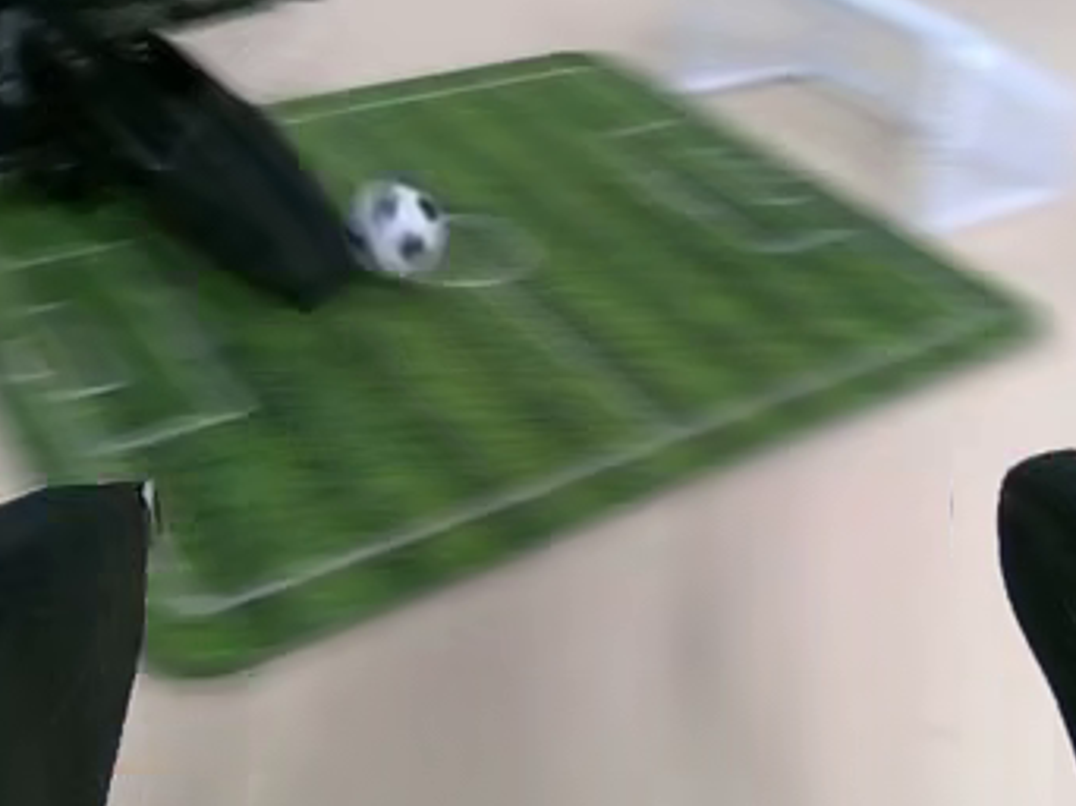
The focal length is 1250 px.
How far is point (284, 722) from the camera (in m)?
0.190
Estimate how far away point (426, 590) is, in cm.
21.4
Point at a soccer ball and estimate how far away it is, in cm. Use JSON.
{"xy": [397, 231], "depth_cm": 28.1}
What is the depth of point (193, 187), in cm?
26.5
